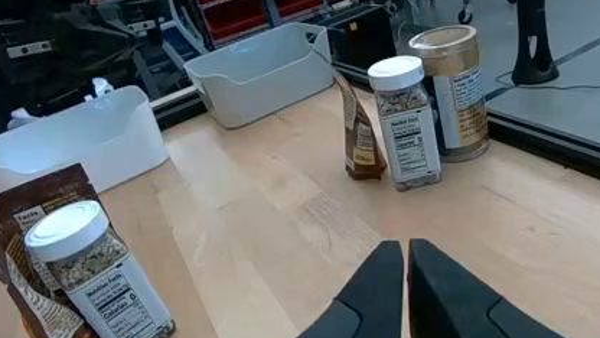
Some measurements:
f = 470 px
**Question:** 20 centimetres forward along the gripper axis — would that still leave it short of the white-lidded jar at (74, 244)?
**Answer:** No

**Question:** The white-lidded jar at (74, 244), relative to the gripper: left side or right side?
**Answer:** I'd say left.

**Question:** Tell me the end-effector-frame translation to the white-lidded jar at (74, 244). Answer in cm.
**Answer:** It's 17.5 centimetres to the left, 7.5 centimetres down and 14.2 centimetres forward in the gripper's frame.

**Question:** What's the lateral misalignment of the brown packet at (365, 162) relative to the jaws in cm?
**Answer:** Something like 0.4 centimetres to the left.

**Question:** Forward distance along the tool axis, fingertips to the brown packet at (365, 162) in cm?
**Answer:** 31.4 centimetres ahead.

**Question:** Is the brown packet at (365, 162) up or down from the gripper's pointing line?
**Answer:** To aim directly at the brown packet at (365, 162), the end effector must shift, in its own frame, down.

